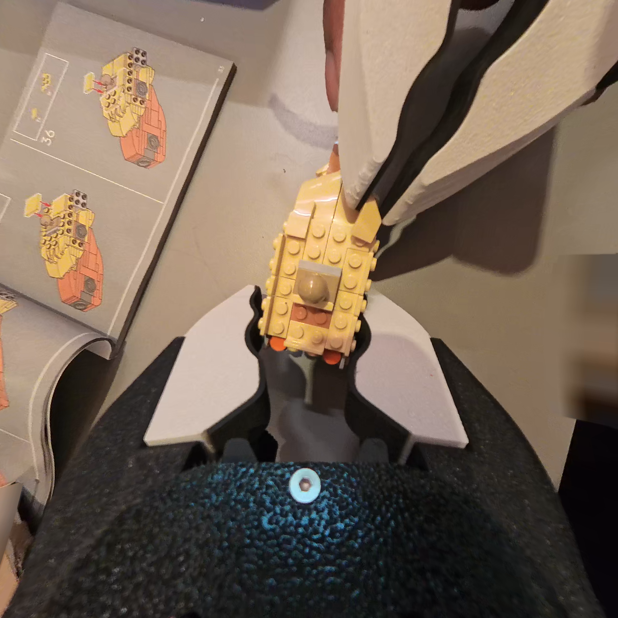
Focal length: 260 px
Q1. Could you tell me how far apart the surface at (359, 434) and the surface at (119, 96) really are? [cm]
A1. Around 23.2 cm, point to point.

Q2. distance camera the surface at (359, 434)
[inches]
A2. Roughly 3.0 in.

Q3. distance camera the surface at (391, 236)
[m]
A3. About 0.150 m.

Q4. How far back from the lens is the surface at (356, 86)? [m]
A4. Maybe 0.066 m.

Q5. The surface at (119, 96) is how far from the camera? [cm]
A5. I'd say 16.2 cm.

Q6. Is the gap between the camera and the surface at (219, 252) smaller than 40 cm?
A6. yep

